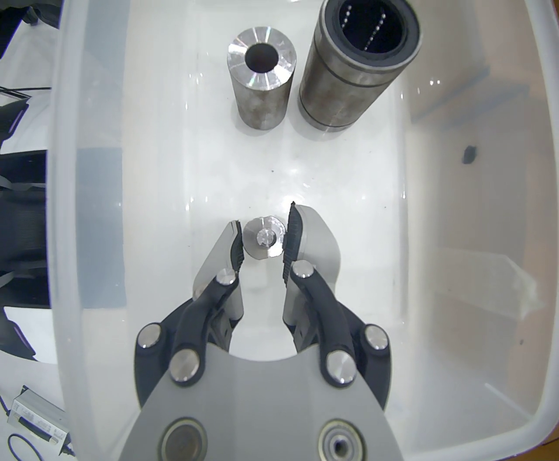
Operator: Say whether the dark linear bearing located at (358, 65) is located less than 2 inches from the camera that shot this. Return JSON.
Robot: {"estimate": false}
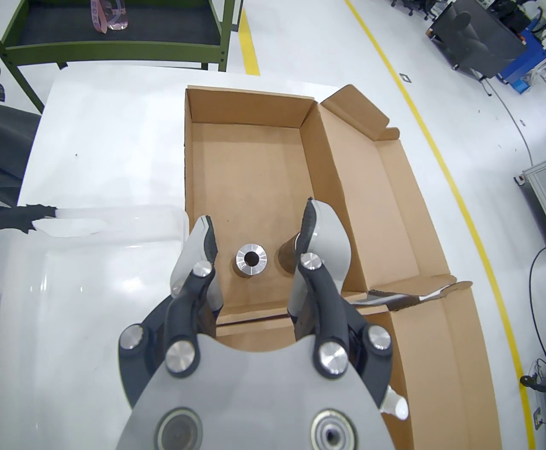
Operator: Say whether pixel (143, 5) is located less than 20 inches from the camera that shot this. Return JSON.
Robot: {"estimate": false}
